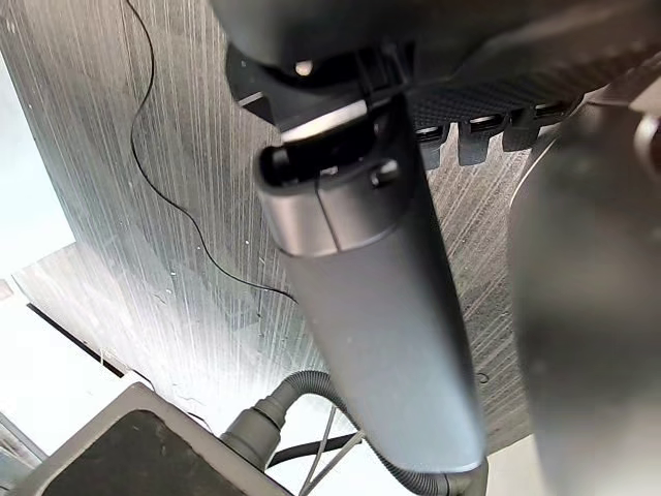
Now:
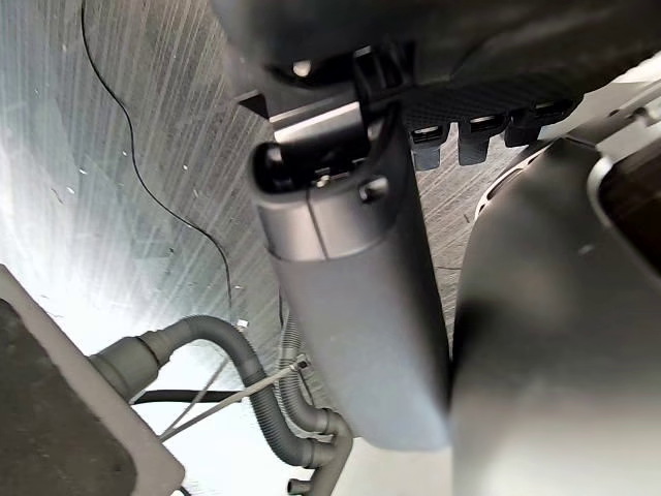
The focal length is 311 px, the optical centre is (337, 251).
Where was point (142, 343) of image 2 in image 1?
[258, 412]
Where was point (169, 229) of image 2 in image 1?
[251, 298]
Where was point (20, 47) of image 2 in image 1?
[97, 195]
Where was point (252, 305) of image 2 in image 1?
hidden
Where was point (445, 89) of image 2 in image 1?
on the gripper
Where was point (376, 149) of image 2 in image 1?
on the gripper
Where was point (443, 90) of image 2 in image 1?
on the gripper
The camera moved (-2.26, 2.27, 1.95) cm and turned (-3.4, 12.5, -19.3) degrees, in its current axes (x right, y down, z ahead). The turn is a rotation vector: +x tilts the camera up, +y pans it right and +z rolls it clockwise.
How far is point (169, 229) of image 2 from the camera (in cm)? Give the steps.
In image 1: (251, 298)
Lens distortion: small
Corrected for the turn = (251, 298) rotated by (3.4, -12.5, 19.3) degrees = (165, 237)
Shift in y = 237 - 229 = 8 px, too small to triangulate
Depth ≈ 90.6 cm
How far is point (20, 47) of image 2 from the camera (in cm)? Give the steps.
In image 1: (97, 195)
Lens distortion: too large to triangulate
Depth ≈ 78.0 cm
